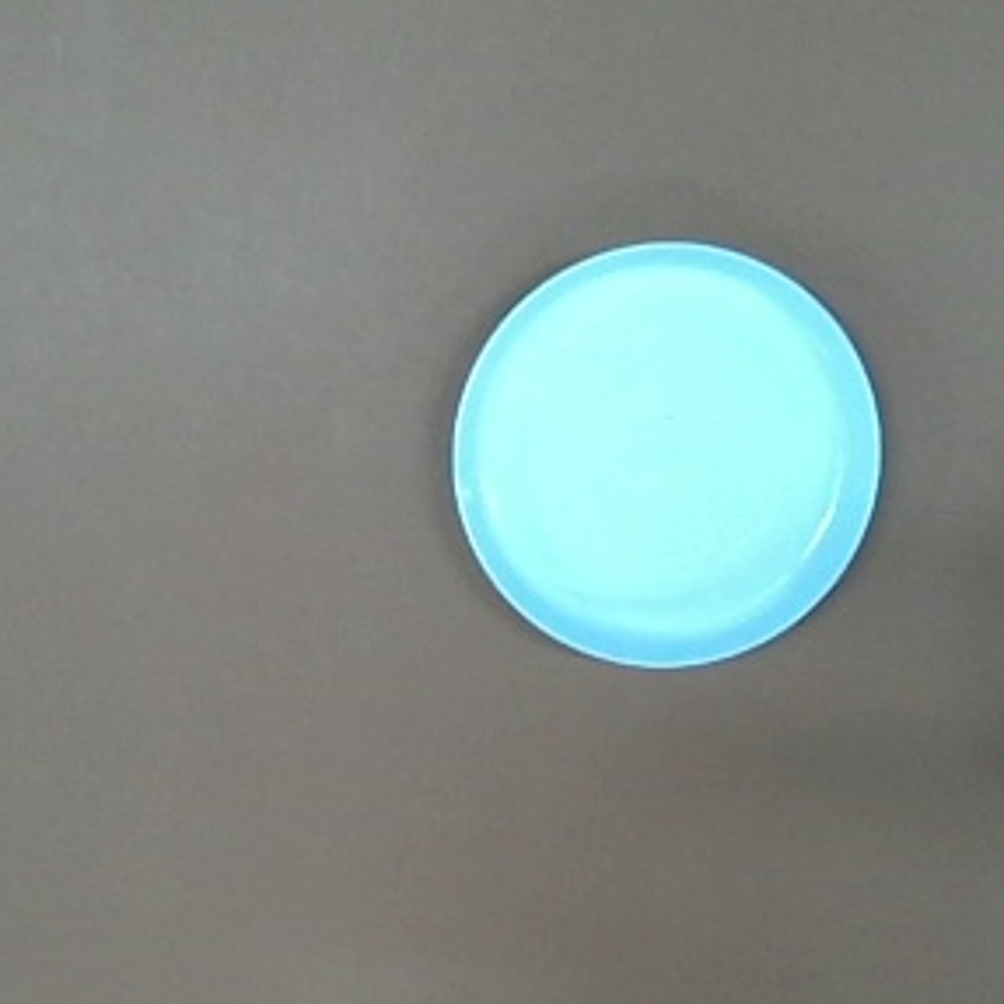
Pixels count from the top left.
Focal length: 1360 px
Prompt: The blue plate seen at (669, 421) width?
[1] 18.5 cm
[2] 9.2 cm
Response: [1]

